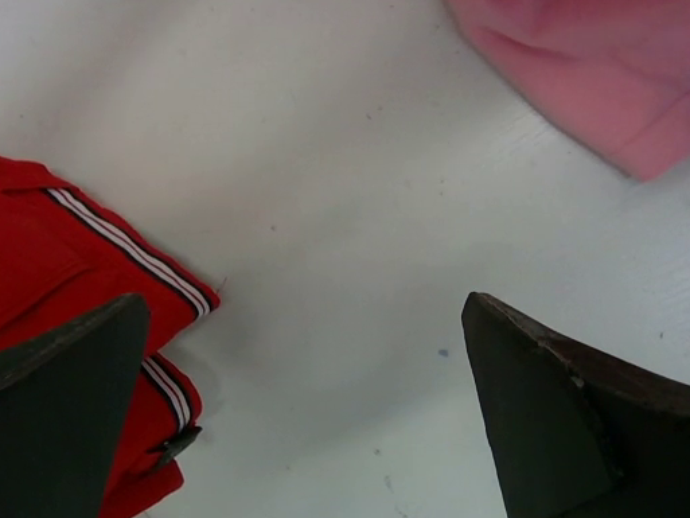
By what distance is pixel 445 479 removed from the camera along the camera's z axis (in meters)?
0.324

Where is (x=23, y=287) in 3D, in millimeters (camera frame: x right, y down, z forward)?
(-134, 12, 212)

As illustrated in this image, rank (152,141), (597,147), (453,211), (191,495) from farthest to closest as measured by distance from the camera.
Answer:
(191,495) → (152,141) → (453,211) → (597,147)

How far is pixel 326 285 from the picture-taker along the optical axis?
1.041ft

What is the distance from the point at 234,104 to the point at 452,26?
5.15 inches

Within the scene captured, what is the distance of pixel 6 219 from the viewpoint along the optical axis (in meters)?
0.246

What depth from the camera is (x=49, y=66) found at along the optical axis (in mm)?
332

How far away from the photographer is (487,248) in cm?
29.4

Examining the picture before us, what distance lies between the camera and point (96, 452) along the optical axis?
0.116 meters

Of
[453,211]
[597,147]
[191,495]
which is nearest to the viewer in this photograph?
[597,147]

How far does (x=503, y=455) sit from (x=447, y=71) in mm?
217

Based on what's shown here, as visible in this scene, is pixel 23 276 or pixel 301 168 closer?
pixel 23 276

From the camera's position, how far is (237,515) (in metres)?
0.360

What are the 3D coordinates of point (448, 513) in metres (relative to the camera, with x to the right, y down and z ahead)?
(0.063, 0.156, 0.327)

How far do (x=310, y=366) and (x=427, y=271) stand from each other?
95 mm

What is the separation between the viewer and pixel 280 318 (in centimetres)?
32.7

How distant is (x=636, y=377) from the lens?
88 mm

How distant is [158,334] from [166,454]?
0.062 meters

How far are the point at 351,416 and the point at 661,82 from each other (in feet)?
0.803

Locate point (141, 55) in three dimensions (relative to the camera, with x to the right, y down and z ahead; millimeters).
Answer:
(-126, -126, 316)

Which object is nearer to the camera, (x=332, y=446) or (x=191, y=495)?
(x=332, y=446)

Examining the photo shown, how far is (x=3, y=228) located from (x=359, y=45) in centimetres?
20.5

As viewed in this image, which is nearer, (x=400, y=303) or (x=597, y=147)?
(x=597, y=147)
